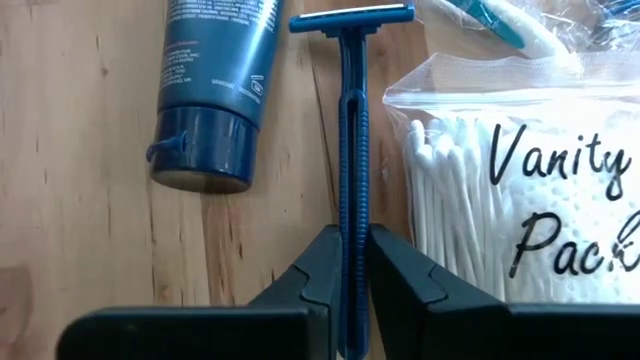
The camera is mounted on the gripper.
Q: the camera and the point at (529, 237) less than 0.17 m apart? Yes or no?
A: yes
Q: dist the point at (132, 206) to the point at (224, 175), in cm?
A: 4.5 cm
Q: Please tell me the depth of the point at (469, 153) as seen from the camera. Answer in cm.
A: I'd estimate 9.8 cm.
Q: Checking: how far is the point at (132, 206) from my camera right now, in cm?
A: About 10.9 cm from the camera.
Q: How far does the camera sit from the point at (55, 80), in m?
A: 0.112 m or so.
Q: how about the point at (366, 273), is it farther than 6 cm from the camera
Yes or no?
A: yes
